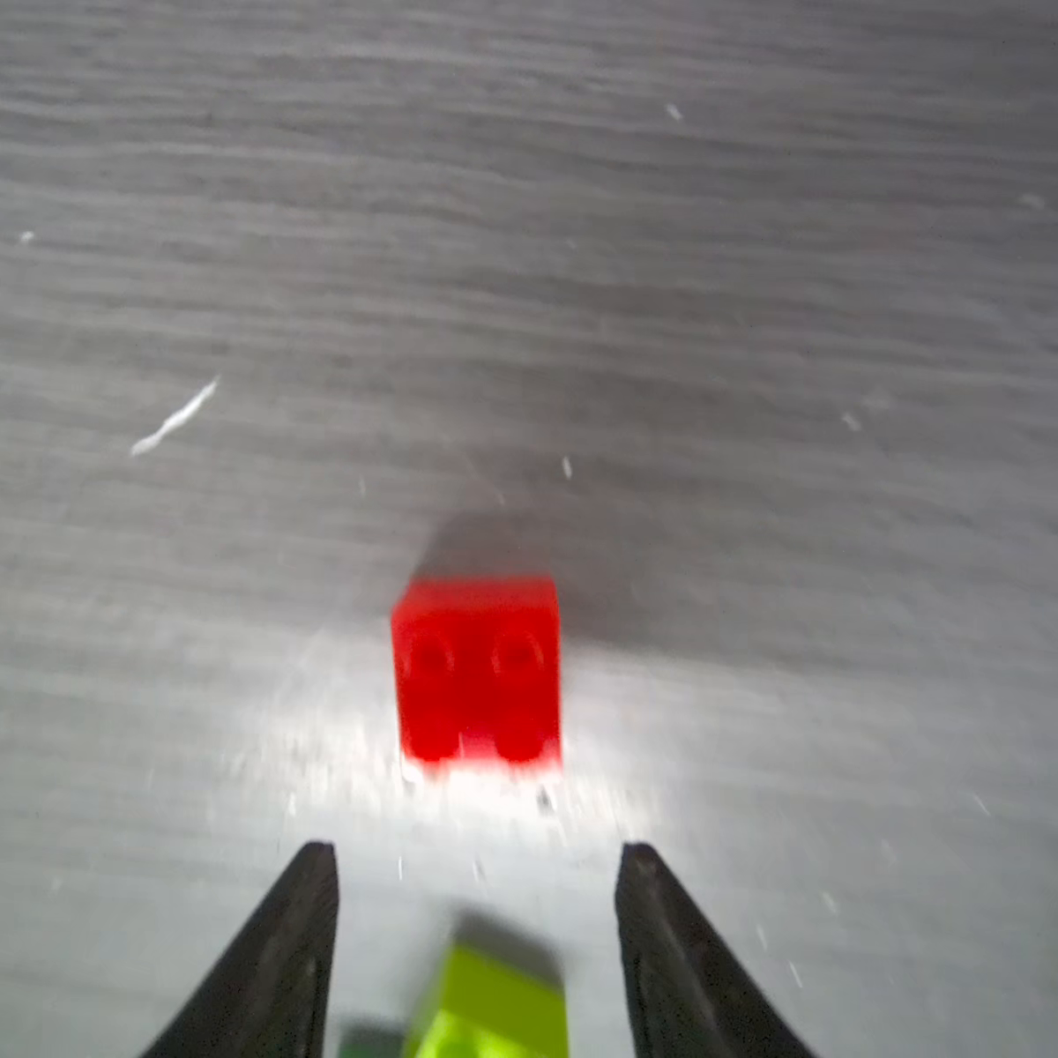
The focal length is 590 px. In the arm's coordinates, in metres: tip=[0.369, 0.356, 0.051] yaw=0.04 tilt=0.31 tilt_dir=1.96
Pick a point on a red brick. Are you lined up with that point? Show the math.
Red brick: pixel (476, 673)
Spot straight below the gripper: (517, 736)
Gap right in the image ≈ -0.006 m
Gap up in the image ≈ 0.022 m
Image right, in the arm's axes = (cos(yaw), sin(yaw)) = (cos(0.04), sin(0.04)) = (0.999, 0.040)
Image up, in the arm's axes = (-sin(yaw), cos(yaw)) = (-0.040, 0.999)
Move = gap right * image right + gap up * image up = -0.006 * (0.999, 0.040) + 0.022 * (-0.040, 0.999) = (-0.007, 0.022) m
Target = tip + move = (0.369, 0.356) + (-0.007, 0.022) = (0.362, 0.378) m
Length of the move = sqrt((-0.007)^2 + 0.022^2) = 0.023 m
Lined up (within 0.02 m)? 0.023 >= 0.02, so no
